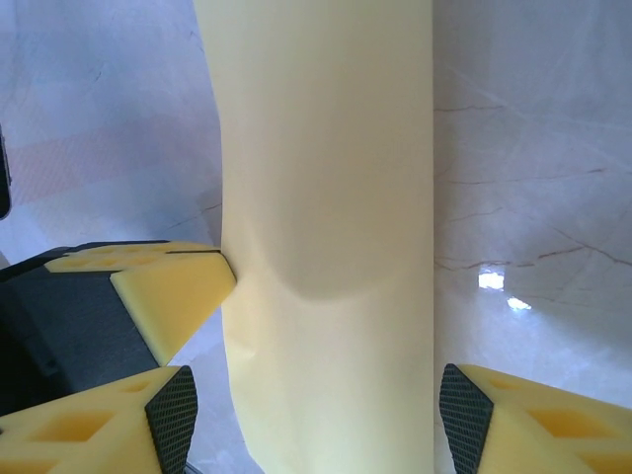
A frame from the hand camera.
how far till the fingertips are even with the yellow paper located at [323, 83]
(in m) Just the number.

0.047

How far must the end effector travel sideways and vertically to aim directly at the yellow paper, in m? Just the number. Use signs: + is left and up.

[-0.002, 0.064]

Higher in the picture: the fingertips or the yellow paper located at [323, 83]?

the yellow paper located at [323, 83]

